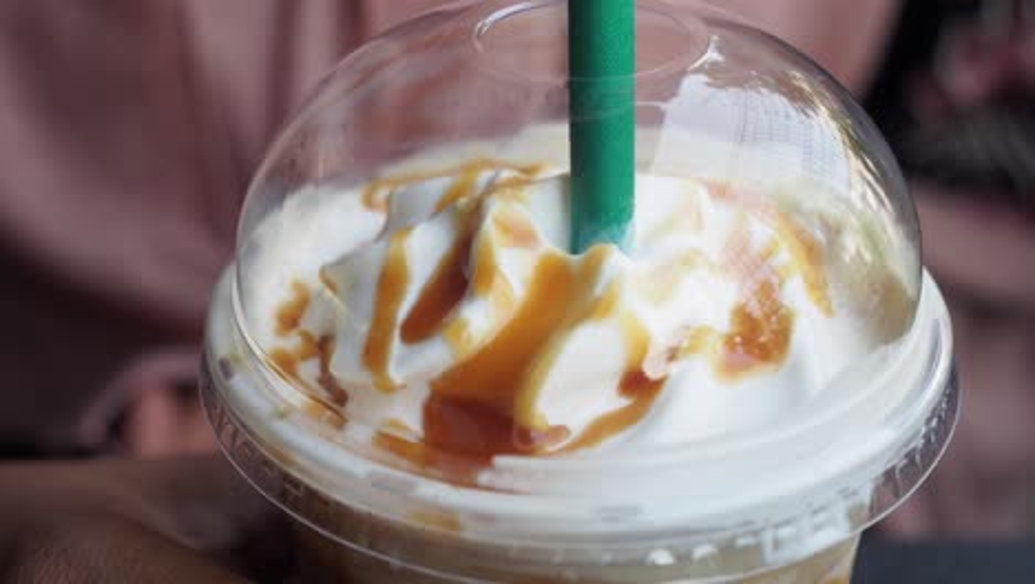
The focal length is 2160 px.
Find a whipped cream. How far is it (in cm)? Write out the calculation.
Position in the image: (551, 319)
Edge pixels: (251, 301), (905, 297)
Apparent size = √((905 - 251)² + (301 - 297)²) = 654 px
True size ≈ 7.8 cm
Depth = focal length · true size / apparent size = 2160 · 7.8 / 654 = 25.8 cm
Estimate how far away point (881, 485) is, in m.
0.257
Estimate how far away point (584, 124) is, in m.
0.260
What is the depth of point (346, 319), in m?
0.265
